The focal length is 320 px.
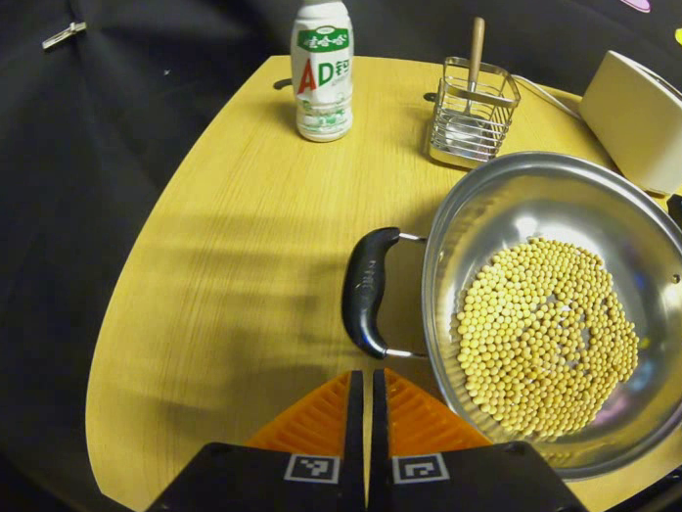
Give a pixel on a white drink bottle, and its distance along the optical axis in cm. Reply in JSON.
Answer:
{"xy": [324, 63], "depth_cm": 23.2}

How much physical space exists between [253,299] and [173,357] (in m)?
0.08

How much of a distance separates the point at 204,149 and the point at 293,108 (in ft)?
0.43

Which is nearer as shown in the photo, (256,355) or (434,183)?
(256,355)

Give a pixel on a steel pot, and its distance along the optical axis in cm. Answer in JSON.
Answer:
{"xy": [573, 206], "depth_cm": 21.9}

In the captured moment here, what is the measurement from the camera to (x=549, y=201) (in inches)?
8.74

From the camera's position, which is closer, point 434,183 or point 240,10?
point 434,183

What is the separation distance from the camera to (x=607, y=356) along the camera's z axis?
177mm

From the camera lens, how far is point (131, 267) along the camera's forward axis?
0.756 ft

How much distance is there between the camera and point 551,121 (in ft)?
1.20

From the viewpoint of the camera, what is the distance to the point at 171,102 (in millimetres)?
544

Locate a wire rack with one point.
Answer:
(472, 123)

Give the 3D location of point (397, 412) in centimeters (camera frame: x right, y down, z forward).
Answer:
(2.0, 6.8, 10.4)

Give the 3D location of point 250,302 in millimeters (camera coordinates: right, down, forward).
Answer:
(-67, 39, 221)

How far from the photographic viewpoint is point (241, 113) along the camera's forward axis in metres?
0.35

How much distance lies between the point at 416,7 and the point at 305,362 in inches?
24.43

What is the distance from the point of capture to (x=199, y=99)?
0.55m

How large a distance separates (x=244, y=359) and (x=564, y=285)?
259 mm

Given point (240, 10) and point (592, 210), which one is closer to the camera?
point (592, 210)

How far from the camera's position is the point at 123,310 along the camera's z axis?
0.21m
